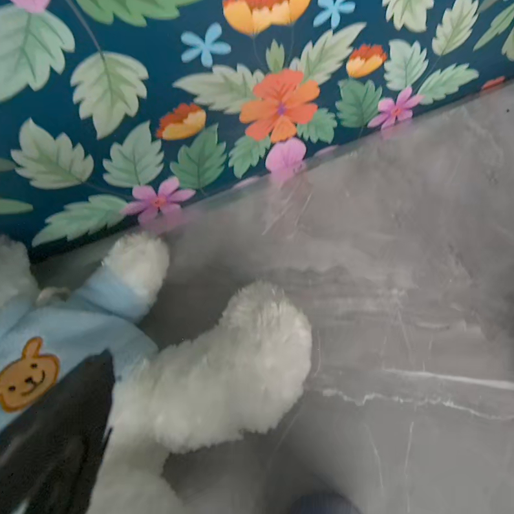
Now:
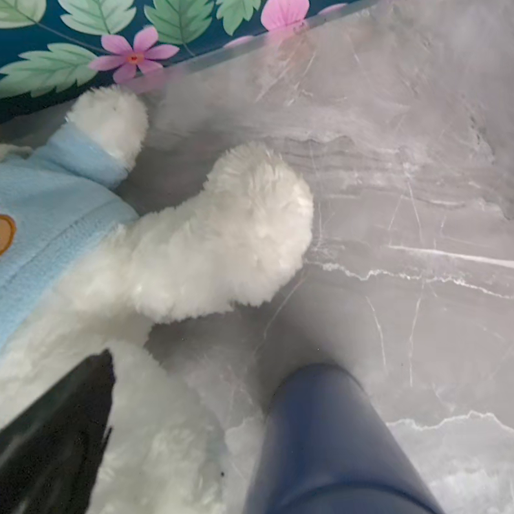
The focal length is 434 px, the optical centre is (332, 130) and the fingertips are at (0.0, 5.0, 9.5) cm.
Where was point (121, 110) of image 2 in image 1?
[149, 254]
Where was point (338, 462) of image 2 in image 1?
out of view
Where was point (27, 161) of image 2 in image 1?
[68, 302]
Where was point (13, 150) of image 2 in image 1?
[55, 293]
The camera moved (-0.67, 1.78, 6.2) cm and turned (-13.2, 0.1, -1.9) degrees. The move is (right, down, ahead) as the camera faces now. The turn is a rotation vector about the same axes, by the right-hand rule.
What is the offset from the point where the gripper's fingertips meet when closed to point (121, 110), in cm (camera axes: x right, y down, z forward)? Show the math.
Match in image 1: (149, 254)
Lens distortion: small, but non-square pixels can throw off triangulation
Depth: about 27.4 cm
Right of the camera = (x - centre x) * depth / focal length = (121 - 332) * 27.4 / 434 = -13.3 cm
Down from the camera = (y - centre y) * depth / focal length = (110 - 130) * 27.4 / 434 = -1.3 cm
Offset = (right, down, depth) - fingertips = (-13.3, -1.3, 27.4) - (0.0, 5.0, 9.5) = (-13.3, -6.3, 17.9) cm
Would the fingertips close on that exact spot? no
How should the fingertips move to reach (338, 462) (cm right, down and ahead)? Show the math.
Match in image 1: out of view, so can't triangulate
Depth: about 13.9 cm
Right of the camera: about 0.2 cm
Down from the camera: about 10.0 cm
Offset = (right, down, depth) - fingertips = (0.2, 10.0, 13.9) - (0.0, 5.0, 9.5) = (0.2, 5.0, 4.4) cm
Would the fingertips close on that exact spot? no
